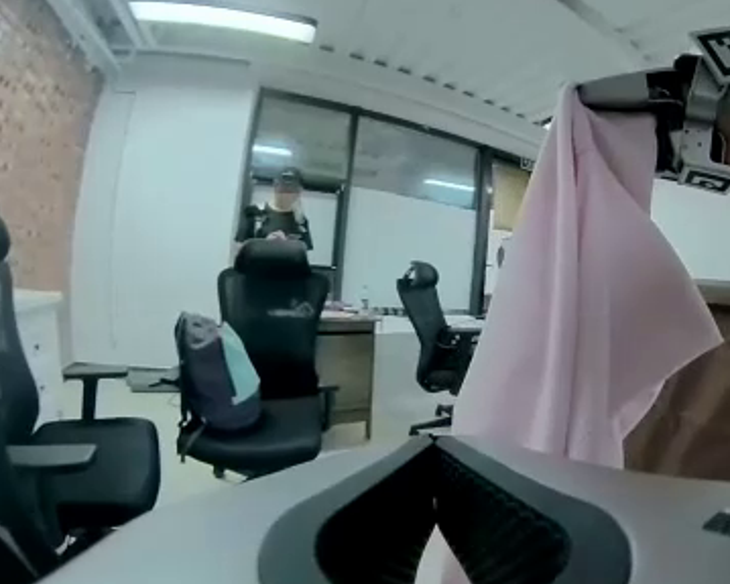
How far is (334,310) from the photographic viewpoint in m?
1.922

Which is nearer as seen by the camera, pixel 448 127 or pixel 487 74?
pixel 487 74

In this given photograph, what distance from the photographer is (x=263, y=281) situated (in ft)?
4.716

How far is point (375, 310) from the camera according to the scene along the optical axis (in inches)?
123.89

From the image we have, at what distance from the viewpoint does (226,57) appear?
7.271ft

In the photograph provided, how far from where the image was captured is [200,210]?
234.2cm

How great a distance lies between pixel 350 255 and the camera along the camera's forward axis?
3.026 m

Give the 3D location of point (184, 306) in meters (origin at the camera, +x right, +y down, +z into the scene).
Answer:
(-1.438, 0.116, 2.363)

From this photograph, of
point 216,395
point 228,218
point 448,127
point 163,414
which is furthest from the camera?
point 448,127

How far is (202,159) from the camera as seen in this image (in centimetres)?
230.1

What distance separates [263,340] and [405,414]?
1.251 metres

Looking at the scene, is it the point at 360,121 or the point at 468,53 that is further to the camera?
the point at 360,121

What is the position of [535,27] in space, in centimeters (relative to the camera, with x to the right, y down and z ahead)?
(114.9, -197.4, 157.6)

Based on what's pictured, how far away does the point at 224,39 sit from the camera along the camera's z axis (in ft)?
6.872

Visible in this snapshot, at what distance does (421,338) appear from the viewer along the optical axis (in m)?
1.723

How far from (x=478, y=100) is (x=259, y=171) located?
2360 mm

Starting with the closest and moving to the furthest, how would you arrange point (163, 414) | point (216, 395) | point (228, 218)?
point (216, 395), point (163, 414), point (228, 218)

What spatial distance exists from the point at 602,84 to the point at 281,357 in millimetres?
1431

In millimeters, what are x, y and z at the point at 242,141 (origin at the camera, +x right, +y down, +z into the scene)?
(-1040, -1214, 2378)

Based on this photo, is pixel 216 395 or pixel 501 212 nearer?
pixel 216 395

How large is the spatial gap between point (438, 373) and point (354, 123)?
8.283ft

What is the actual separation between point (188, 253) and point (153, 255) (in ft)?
0.912

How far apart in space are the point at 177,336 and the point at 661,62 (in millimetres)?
3661
